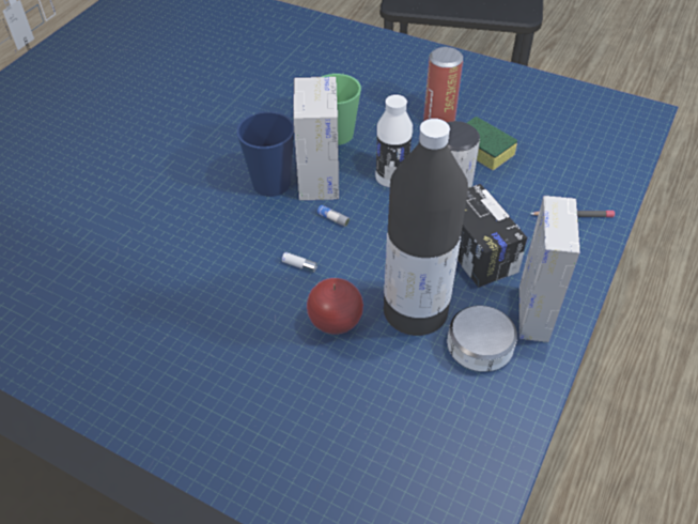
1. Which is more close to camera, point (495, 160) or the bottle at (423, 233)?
the bottle at (423, 233)
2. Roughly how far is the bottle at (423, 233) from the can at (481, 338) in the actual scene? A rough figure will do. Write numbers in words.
eighteen centimetres
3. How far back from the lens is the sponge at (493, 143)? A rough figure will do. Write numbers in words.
one hundred nineteen centimetres
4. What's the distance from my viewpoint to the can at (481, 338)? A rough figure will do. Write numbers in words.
ninety-four centimetres
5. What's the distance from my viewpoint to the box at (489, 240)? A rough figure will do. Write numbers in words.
one hundred centimetres
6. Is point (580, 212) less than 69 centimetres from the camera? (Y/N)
N
